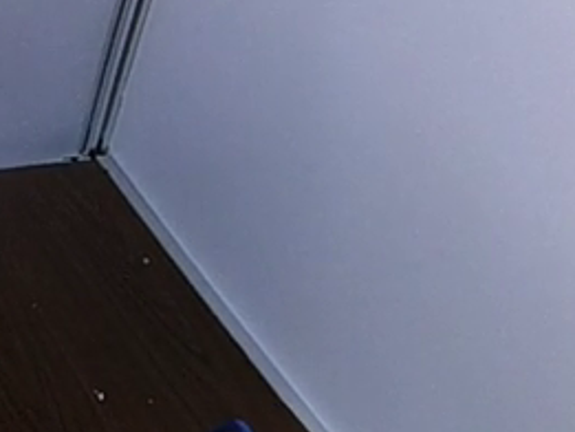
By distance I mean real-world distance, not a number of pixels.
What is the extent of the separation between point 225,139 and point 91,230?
192 millimetres

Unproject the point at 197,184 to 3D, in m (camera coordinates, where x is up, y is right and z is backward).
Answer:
(0.037, -0.104, -0.864)

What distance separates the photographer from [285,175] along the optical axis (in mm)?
754

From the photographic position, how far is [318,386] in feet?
2.459

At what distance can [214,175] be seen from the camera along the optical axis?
84.1cm

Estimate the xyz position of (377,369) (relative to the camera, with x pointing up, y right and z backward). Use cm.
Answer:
(-14.3, 8.5, -68.8)

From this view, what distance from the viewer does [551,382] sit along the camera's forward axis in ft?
1.818

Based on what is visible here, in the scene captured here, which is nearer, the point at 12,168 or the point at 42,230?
the point at 42,230

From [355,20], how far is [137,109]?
1.240 feet

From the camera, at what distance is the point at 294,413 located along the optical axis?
754mm

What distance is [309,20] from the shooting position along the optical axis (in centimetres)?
70.7

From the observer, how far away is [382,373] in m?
0.683

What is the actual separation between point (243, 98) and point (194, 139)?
9.9 centimetres

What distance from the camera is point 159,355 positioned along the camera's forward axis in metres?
0.736

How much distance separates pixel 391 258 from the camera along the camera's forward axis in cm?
66.5

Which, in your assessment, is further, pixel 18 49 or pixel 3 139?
pixel 3 139

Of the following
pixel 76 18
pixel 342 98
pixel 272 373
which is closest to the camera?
pixel 342 98

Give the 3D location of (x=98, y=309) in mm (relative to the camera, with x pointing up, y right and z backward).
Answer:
(-95, -196, -754)

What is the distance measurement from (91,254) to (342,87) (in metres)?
0.341

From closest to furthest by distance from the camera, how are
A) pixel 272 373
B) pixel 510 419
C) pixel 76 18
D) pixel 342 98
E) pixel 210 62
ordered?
pixel 510 419 → pixel 342 98 → pixel 272 373 → pixel 210 62 → pixel 76 18

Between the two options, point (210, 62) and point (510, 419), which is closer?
point (510, 419)

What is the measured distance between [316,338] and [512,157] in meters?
0.286

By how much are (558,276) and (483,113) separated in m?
0.141
